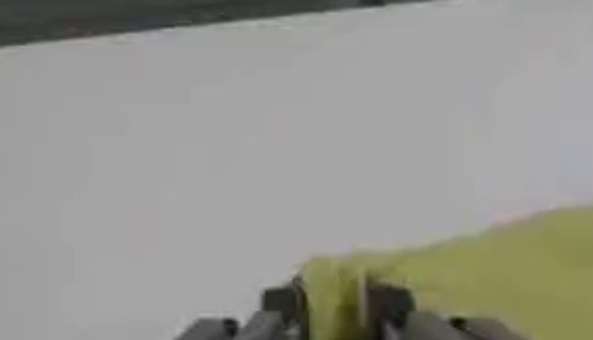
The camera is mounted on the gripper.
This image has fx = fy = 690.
If you measured straight from point 297,220 to point 154,17 with a ruler, what would you get? (in millimeters) Roughly is fine. Answer in a sentence.

The real-world distance between point 297,220 and point 154,17 is approximately 1007 mm.

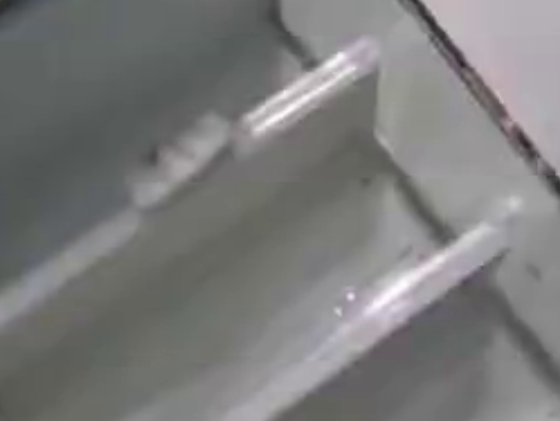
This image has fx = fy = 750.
If you measured straight from point 446,147 to point 19,370 with a ruler, what would you get? (in millimeters) Roughly is fine. Answer in a sentence.

The real-world distance between point 446,147 and point 19,370 is approximately 855 mm.

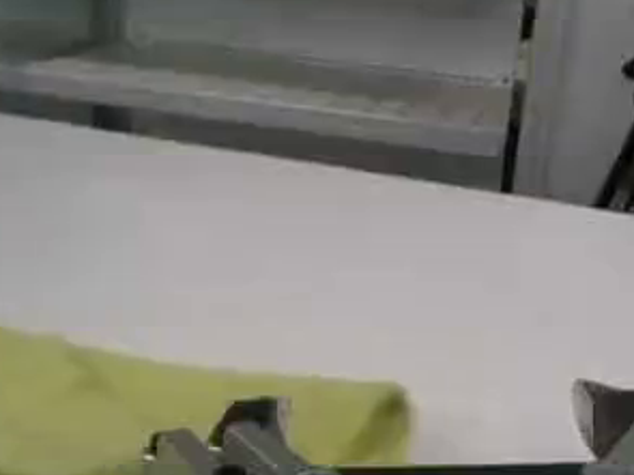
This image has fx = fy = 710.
If you measured straight from point 1,349 to point 458,160 with a ruler, what would you get? (in millimeters) Roughly is fine. Answer in a sentence.

The real-world distance between point 1,349 and point 458,160 is approximately 1134 mm.

